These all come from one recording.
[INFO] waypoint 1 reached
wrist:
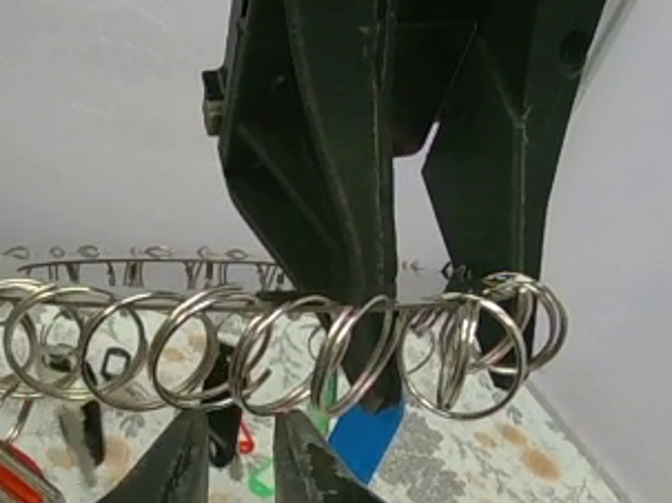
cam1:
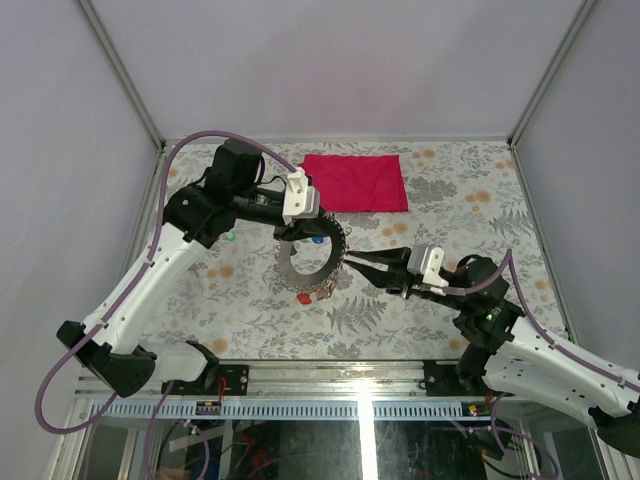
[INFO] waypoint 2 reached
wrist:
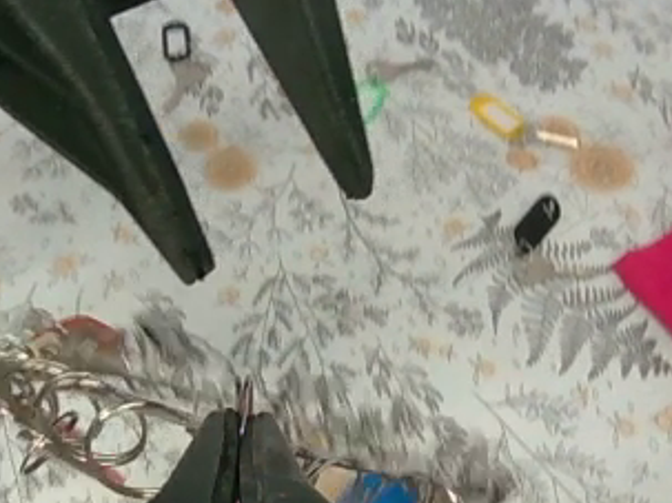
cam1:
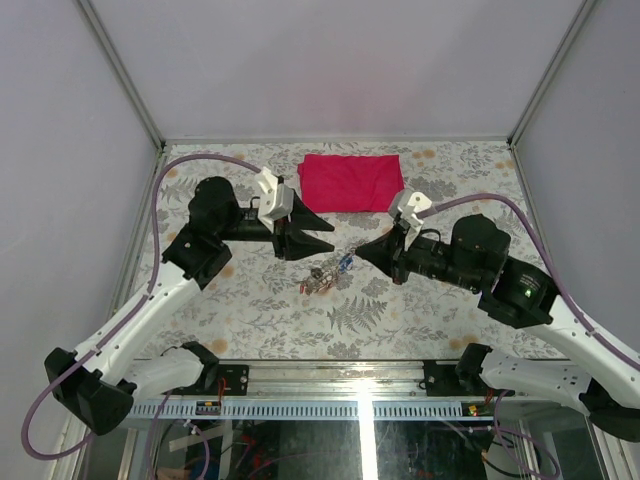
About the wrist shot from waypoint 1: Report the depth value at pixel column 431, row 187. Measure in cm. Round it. ~25cm
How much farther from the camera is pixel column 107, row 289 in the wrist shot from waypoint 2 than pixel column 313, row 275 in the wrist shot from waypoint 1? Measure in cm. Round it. 35cm
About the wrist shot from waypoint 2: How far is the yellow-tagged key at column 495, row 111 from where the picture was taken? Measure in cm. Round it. ~67cm
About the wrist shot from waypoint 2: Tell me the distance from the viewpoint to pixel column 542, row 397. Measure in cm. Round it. ~54cm
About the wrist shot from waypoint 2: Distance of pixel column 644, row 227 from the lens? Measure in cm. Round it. ~62cm
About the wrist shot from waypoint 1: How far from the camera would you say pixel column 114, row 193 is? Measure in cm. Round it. ~82cm
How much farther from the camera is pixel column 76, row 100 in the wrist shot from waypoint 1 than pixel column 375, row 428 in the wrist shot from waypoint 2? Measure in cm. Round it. 23cm
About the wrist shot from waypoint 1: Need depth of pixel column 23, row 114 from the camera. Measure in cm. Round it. ~74cm
